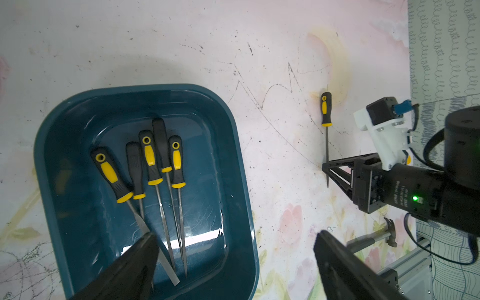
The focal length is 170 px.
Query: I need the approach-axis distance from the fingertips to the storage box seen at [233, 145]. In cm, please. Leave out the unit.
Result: 10.9
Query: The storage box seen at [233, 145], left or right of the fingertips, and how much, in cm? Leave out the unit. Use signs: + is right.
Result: -0.3
